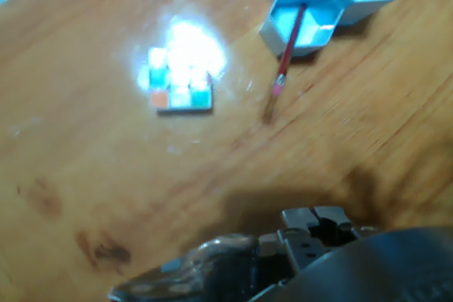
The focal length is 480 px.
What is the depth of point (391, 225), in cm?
49.1
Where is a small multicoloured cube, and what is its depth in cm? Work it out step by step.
Position in the image: (181, 86)
Edge pixels: (149, 80), (209, 78)
Apparent span = √((209 − 149)² + (80 − 78)²) = 60 px
Real span ≈ 5.3 cm
Depth = focal length × real span / apparent span = 480 × 5.3 / 60 = 42.4 cm
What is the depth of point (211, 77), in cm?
48.0
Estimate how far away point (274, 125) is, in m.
0.484
